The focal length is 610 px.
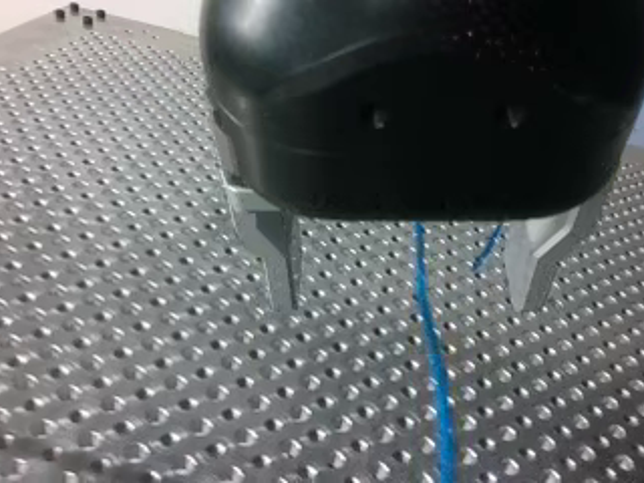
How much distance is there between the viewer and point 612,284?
0.425m

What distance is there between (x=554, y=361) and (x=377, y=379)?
0.111m

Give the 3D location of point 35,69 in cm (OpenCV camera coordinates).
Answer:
(-24.8, -14.9, 55.1)

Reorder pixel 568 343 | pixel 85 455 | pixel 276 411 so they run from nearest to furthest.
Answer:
pixel 85 455 < pixel 276 411 < pixel 568 343

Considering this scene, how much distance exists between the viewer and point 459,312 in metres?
0.369

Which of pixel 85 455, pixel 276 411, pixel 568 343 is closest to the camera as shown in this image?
pixel 85 455

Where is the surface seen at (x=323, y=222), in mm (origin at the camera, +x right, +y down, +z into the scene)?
(1, -13, 427)

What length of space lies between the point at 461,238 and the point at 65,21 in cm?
48.5

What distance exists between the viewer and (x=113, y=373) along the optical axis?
28.9 centimetres

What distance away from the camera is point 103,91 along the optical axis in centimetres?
53.9

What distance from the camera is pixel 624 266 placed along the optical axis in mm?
449

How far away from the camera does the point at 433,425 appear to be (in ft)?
0.961

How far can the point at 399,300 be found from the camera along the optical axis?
0.371 meters

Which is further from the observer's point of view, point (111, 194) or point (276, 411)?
point (111, 194)

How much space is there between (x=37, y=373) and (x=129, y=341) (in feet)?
0.140

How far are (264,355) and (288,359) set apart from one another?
1.2cm

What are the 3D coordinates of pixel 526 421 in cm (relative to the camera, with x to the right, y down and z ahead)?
(10.4, 9.2, 30.7)

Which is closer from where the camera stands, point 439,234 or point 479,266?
point 479,266

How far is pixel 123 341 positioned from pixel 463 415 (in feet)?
0.565

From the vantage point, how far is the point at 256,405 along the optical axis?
28.7cm

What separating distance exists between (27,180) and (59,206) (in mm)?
39

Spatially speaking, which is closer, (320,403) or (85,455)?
(85,455)

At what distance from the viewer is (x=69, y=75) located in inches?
21.77
